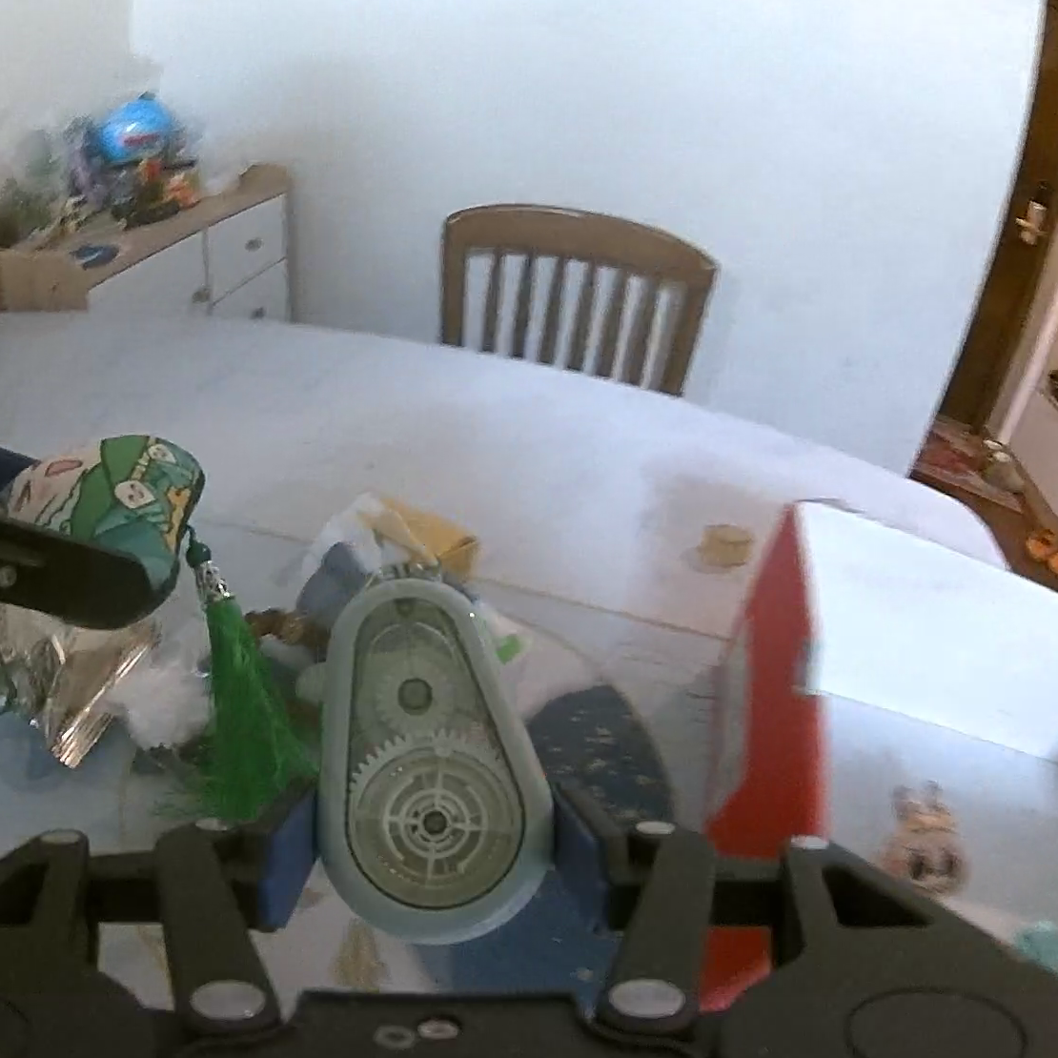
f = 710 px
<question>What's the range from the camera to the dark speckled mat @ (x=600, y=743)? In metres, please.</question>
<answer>Close to 0.328 metres.</answer>
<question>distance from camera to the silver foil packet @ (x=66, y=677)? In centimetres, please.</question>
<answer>Looks like 29.3 centimetres.</answer>
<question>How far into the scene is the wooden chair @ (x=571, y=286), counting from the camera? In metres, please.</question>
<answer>It's about 1.126 metres away.</answer>
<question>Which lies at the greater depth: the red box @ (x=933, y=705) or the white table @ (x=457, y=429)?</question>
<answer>The white table is more distant.</answer>
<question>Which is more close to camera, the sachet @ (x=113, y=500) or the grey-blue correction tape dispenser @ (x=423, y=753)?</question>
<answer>The grey-blue correction tape dispenser sits closer.</answer>
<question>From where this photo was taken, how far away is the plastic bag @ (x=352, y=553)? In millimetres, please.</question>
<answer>About 328 millimetres.</answer>
